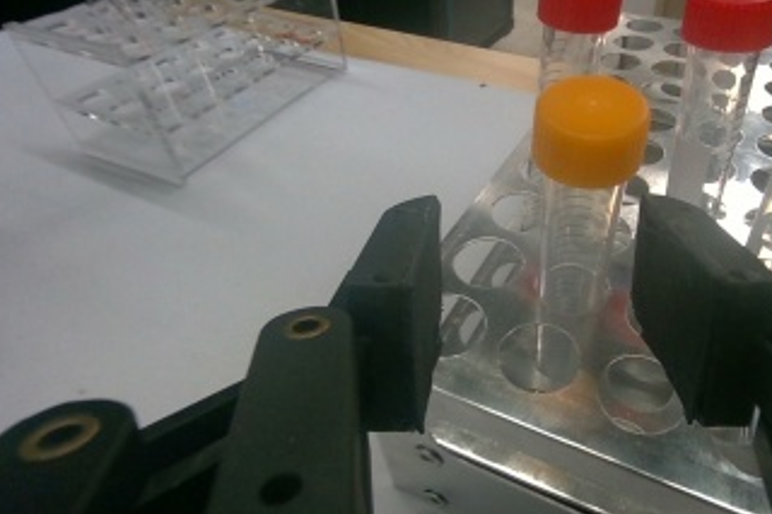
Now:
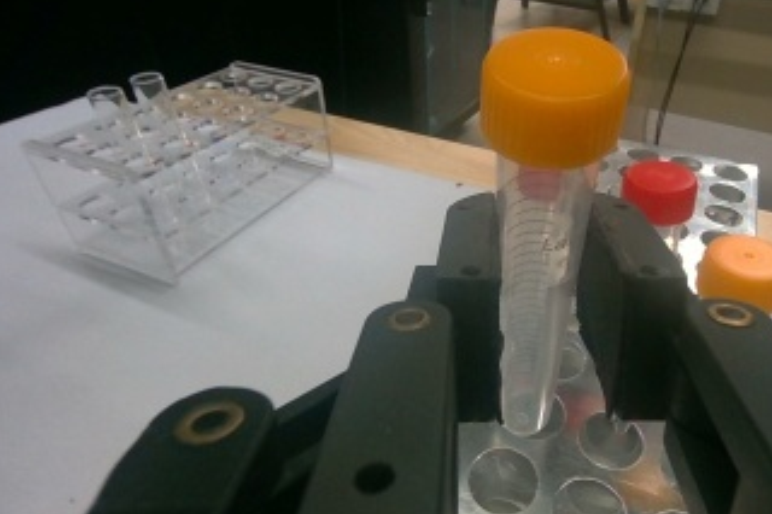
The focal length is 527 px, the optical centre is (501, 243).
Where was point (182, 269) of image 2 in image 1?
[189, 170]
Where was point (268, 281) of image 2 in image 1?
[280, 181]
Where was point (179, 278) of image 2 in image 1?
[187, 179]
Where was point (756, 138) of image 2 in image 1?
out of view
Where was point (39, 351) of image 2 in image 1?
[45, 248]
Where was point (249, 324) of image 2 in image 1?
[260, 223]
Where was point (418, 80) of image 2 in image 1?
[438, 3]
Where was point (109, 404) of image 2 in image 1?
[117, 300]
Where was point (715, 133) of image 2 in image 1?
hidden
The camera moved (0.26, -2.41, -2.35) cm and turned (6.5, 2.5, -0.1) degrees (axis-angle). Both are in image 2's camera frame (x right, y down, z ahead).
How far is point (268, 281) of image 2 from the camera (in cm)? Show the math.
In image 1: (280, 181)
Lens distortion: small
With the camera's turn undone = (280, 181) rotated by (-6.5, -2.5, 0.1) degrees = (254, 240)
Disparity in y = 240 − 281 = -41 px
Pixels from centre = 240 − 243 = -3 px
Depth = (focal length × move down − pixels from centre × move ahead) ÷ disparity = (527 × (-2.41) − (-3) × (-2.35)) ÷ (-41) = (-1270.07 − 7.05) ÷ (-41) = -1277.12 ÷ (-41) = 31.1 cm
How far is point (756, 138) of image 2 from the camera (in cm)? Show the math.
In image 1: out of view, so can't triangulate
Estimated depth ≈ 216.8 cm
